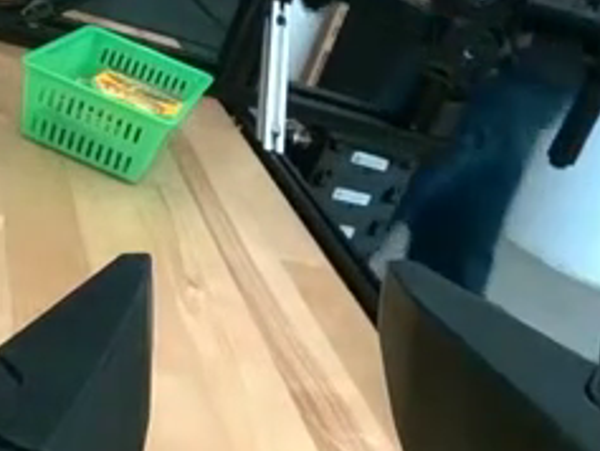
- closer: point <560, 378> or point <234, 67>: point <560, 378>
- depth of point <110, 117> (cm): 60
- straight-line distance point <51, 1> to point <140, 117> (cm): 28
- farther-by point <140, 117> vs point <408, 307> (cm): 50
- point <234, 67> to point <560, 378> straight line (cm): 80
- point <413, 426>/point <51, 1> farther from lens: point <51, 1>
